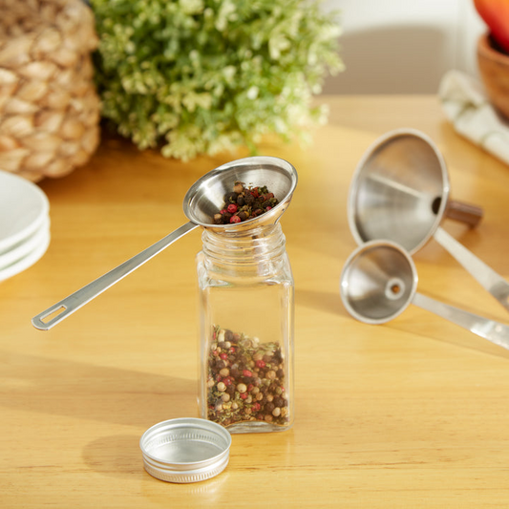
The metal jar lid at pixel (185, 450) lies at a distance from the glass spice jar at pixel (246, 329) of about 67 millimeters.
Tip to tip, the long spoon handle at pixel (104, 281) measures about 85 millimeters.
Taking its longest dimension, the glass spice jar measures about 99 millimeters.
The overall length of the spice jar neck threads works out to 39 millimeters.
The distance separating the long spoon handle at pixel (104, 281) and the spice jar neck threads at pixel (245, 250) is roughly 71 millimeters.
